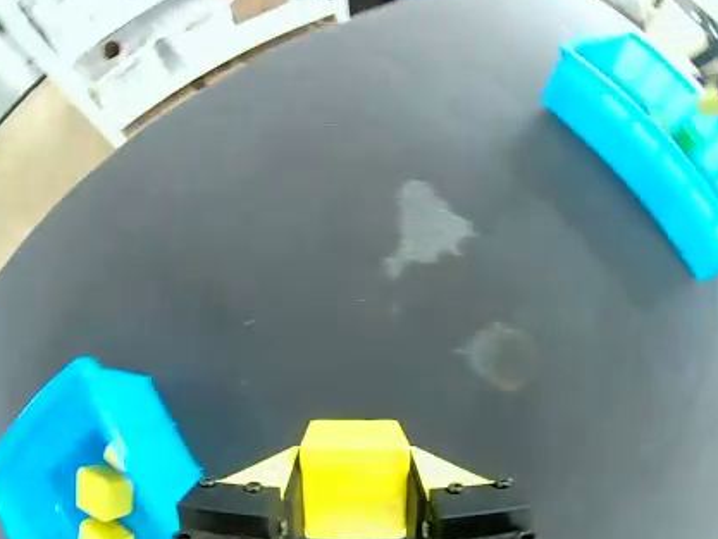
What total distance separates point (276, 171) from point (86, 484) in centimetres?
26.3

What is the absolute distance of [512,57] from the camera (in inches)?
12.33

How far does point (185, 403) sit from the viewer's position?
0.21 metres

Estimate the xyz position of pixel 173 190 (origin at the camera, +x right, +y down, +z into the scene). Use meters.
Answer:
(-0.152, -0.069, 0.267)

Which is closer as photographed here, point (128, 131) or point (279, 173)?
point (279, 173)

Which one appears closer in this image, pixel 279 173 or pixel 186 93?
pixel 279 173

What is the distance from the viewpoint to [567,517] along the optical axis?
169 millimetres

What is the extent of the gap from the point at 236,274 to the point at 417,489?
0.19 metres

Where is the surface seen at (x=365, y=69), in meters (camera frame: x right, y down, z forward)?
(0.007, -0.189, 0.304)

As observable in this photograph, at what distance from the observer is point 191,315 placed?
22.9 cm

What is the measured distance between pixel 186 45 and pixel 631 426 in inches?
61.17

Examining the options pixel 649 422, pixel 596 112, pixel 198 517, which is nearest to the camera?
pixel 198 517

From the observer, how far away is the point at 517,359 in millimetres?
209

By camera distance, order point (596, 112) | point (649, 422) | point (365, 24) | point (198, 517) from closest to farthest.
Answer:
1. point (198, 517)
2. point (649, 422)
3. point (596, 112)
4. point (365, 24)

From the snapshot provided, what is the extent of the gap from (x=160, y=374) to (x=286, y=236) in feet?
0.43

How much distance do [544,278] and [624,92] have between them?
283 millimetres

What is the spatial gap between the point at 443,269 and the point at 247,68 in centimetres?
27.8

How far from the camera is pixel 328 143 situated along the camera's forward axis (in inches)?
10.72

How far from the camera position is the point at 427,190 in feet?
0.83

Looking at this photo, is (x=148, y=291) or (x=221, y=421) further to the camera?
(x=148, y=291)

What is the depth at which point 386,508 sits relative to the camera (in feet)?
0.30

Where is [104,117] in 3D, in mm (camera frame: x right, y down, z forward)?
(-973, -628, 1066)

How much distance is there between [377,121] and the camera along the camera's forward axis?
0.28m
